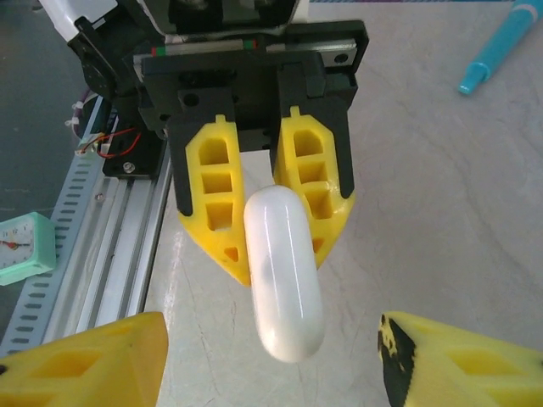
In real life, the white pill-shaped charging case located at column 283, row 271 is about 6 centimeters long.
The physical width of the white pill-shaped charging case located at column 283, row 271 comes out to 2 centimeters.
